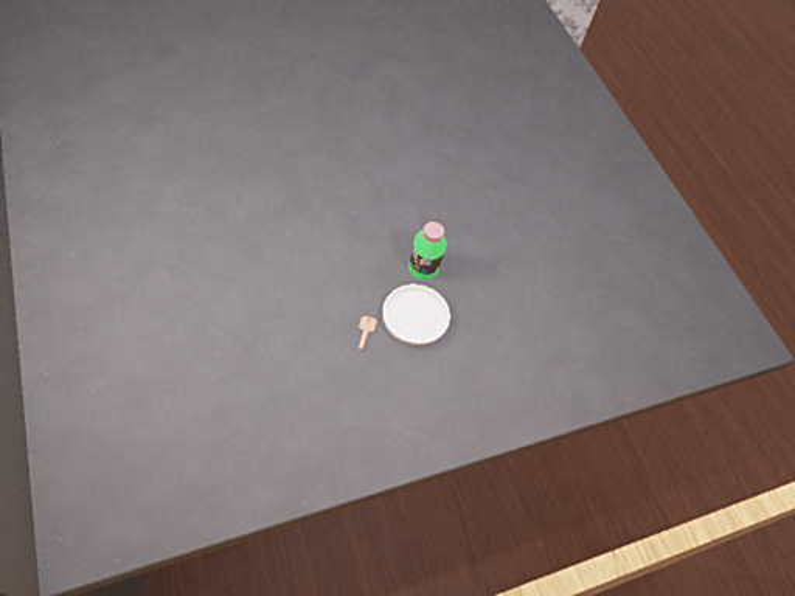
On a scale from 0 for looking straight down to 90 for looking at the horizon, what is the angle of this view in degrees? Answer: 32 deg
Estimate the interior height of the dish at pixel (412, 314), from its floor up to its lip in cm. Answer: 1.3 cm
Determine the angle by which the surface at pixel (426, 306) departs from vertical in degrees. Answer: 89 deg
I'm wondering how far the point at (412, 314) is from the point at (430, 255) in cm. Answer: 9.6 cm
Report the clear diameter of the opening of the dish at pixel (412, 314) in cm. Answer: 9.8 cm
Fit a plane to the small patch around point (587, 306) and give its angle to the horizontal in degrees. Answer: 0 deg
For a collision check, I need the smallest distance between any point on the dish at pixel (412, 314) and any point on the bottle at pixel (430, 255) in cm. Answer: 2.4 cm
